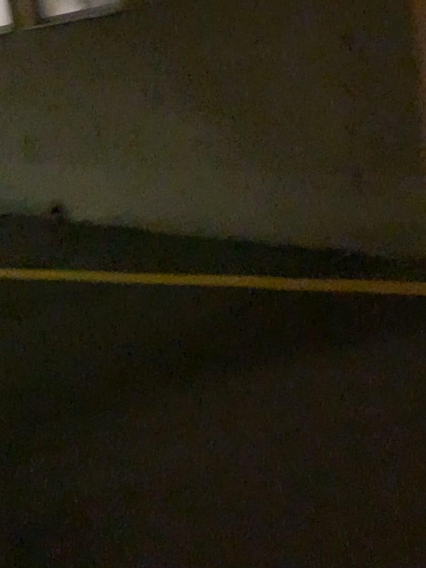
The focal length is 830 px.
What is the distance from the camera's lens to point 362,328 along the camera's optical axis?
4.04 meters

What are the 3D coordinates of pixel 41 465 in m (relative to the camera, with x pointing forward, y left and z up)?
(3.26, 0.66, -0.69)

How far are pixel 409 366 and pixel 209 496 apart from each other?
114 cm

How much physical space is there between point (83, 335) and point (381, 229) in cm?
176

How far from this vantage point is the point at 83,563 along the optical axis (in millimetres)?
2612

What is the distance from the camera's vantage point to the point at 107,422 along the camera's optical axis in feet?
11.6

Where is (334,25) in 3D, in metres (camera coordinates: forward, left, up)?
(4.42, -0.67, 1.40)

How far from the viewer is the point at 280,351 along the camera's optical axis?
3.93 meters

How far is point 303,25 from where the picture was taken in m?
4.55

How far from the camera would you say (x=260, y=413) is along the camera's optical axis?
132 inches

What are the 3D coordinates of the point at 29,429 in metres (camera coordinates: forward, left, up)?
(3.57, 0.78, -0.61)

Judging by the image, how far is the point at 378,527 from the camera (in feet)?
8.36

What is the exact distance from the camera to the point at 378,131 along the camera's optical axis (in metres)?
4.49

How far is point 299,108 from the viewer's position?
4755 mm
